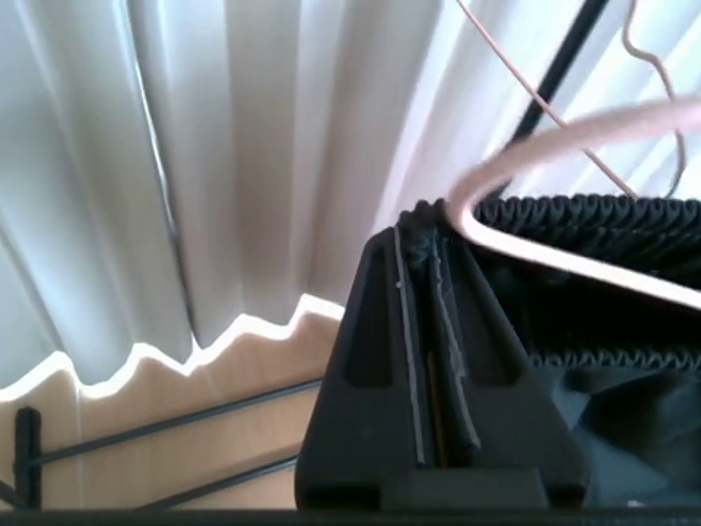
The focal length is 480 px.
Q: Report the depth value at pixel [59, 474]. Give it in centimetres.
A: 102.3 centimetres
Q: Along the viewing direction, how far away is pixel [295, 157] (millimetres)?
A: 758 millimetres
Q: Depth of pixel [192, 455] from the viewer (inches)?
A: 42.4 inches
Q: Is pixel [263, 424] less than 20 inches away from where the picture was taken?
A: no
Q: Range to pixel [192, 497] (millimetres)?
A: 1018 millimetres
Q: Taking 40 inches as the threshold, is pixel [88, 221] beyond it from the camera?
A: no
